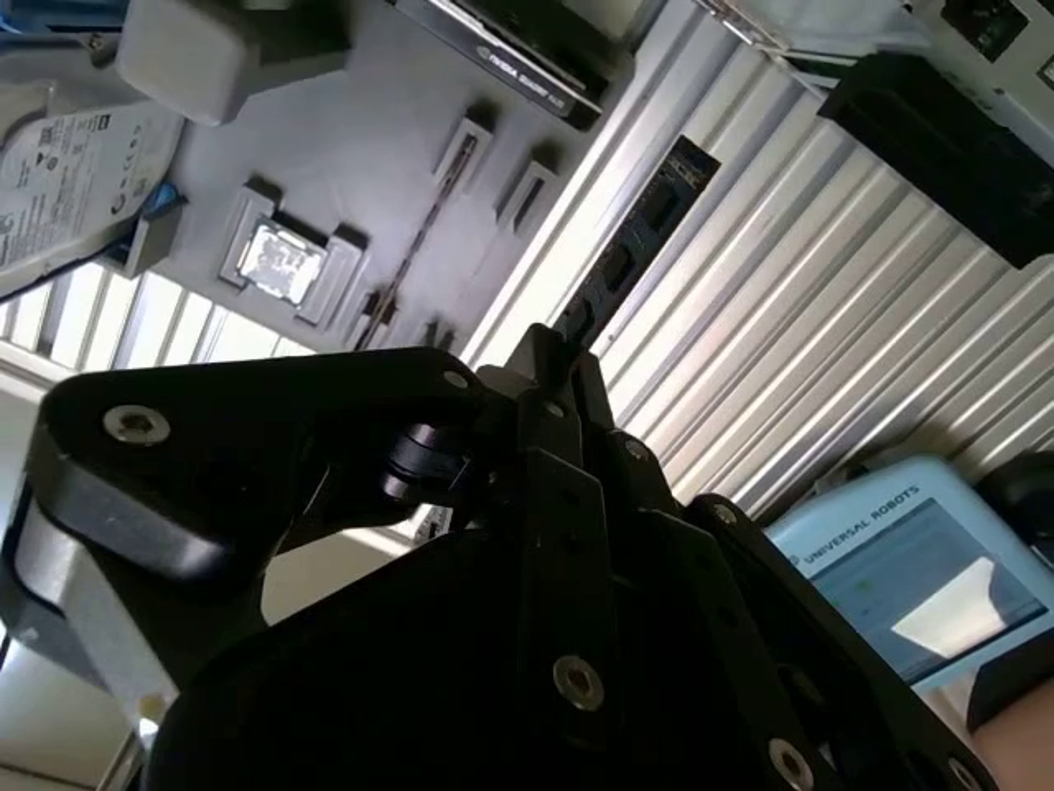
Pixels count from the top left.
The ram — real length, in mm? 50 millimetres
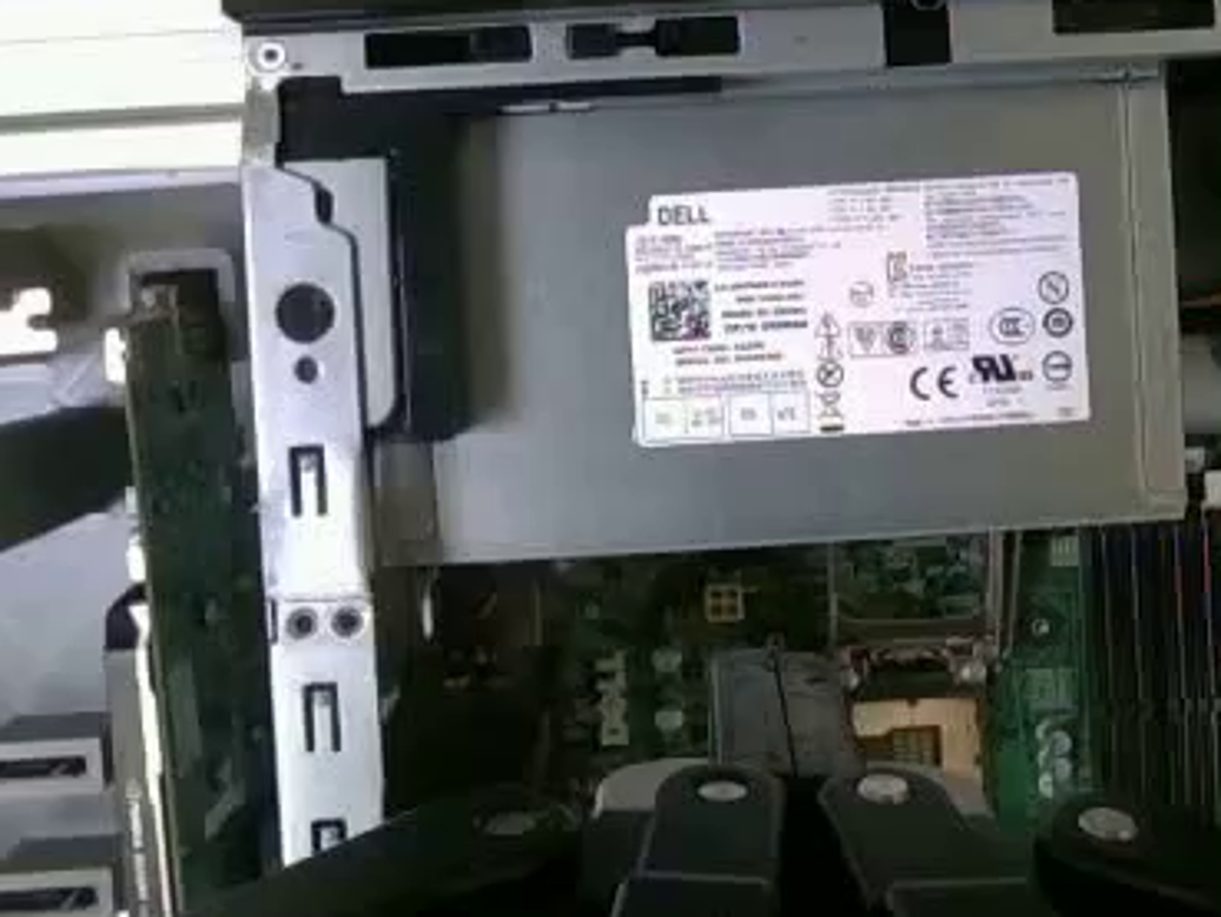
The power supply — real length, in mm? 121 millimetres
